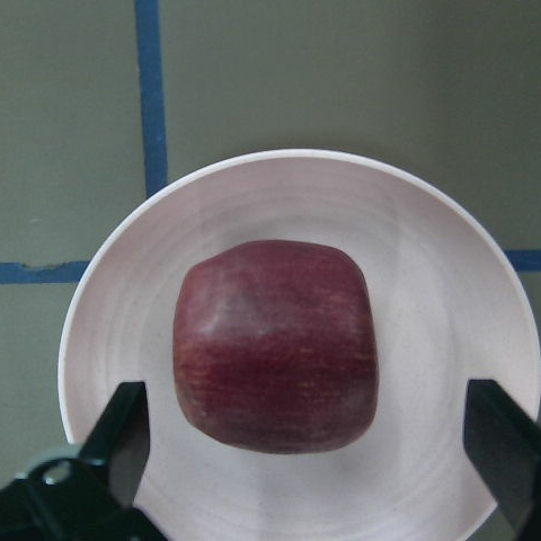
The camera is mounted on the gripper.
Which is closest to the pincers, the plate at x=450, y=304 or the apple? Answer: The apple.
